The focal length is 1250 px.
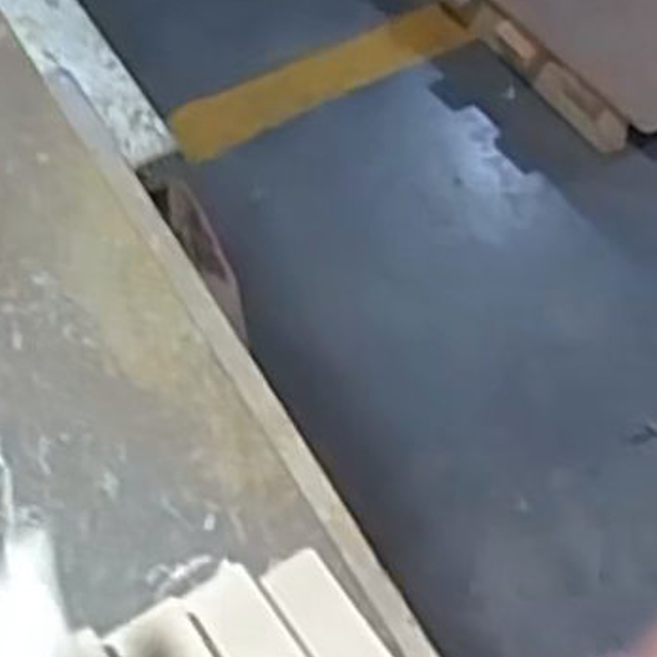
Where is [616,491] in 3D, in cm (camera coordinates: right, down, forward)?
(35.1, 19.9, 150.6)

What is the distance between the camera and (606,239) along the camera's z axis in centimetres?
180.3

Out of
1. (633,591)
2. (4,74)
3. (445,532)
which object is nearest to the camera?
(4,74)

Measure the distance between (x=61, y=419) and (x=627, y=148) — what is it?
1452 mm

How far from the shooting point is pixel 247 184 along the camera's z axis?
6.102ft

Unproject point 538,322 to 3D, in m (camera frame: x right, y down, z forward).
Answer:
(0.307, -0.008, 1.807)

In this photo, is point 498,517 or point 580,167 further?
point 580,167

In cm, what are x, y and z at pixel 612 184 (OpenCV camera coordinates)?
(41.6, -21.1, 180.2)

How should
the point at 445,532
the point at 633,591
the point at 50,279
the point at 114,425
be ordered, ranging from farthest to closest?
the point at 445,532 > the point at 633,591 > the point at 50,279 > the point at 114,425

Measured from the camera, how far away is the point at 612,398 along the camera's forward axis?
1762 millimetres

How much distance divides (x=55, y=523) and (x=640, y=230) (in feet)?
4.82

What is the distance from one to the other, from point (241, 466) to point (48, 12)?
0.32 meters

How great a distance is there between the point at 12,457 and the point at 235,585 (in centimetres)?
12.0

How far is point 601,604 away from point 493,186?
2.284ft

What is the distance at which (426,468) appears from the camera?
1.76m

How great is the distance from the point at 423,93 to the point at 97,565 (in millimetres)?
1675

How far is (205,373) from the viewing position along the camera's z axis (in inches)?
18.95

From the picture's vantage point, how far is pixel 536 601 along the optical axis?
4.747 ft

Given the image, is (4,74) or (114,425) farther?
(4,74)

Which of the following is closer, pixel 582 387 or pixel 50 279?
pixel 50 279

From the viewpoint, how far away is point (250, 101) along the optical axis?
2126mm

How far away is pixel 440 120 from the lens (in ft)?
6.50

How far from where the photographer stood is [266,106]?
2151mm
